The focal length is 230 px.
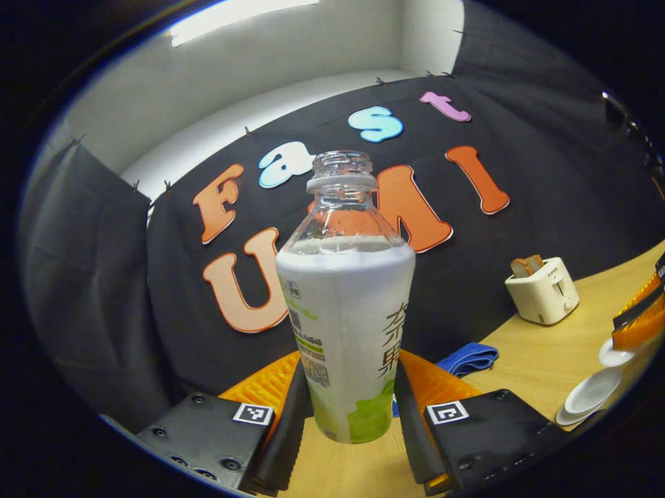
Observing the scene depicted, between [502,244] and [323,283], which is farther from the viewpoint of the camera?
[502,244]

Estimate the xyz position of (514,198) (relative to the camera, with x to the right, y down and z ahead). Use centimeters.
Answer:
(62.5, -20.9, 55.9)

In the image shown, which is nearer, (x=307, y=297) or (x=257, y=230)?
(x=307, y=297)

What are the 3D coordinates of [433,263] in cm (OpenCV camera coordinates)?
(28.9, 4.6, 58.8)

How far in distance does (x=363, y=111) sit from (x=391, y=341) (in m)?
1.01

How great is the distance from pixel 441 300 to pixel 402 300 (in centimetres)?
57.7

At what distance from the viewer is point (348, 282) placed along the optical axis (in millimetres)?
71

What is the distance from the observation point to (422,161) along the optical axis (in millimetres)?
675

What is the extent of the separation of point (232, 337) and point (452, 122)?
47.31 inches

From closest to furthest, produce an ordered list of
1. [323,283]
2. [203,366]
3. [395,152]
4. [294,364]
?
[323,283], [294,364], [203,366], [395,152]

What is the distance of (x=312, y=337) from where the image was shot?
84 mm

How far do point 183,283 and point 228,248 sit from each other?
22.8 centimetres

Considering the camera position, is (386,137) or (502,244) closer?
(502,244)

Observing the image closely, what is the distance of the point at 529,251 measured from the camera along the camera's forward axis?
1.731ft

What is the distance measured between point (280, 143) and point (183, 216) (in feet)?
1.63

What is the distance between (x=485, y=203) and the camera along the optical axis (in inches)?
22.42

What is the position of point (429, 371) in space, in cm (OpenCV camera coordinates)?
(5.0, 7.3, 9.2)

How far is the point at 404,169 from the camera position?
68.3cm

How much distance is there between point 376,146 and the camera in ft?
2.38

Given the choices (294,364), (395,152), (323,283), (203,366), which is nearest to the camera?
(323,283)

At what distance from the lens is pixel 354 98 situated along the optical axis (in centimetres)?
79.8

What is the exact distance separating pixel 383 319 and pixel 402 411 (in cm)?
5.4

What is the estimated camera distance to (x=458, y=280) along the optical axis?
0.56m
